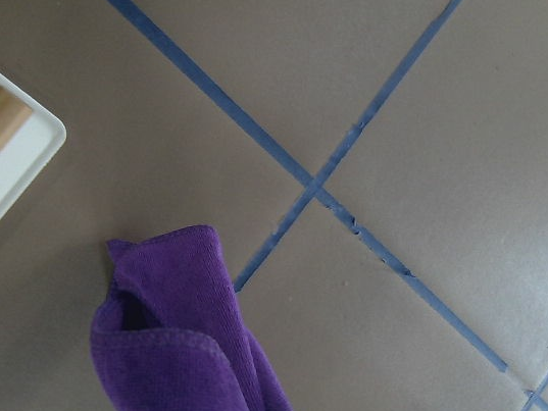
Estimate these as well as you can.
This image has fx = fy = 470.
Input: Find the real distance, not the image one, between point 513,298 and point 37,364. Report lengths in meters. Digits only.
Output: 0.442
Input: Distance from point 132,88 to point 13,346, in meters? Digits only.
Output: 0.184
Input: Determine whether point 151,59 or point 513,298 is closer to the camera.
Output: point 151,59
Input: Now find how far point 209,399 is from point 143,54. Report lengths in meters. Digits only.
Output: 0.208
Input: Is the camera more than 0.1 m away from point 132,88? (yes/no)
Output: Yes.
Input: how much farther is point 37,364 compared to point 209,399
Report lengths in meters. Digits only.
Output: 0.077
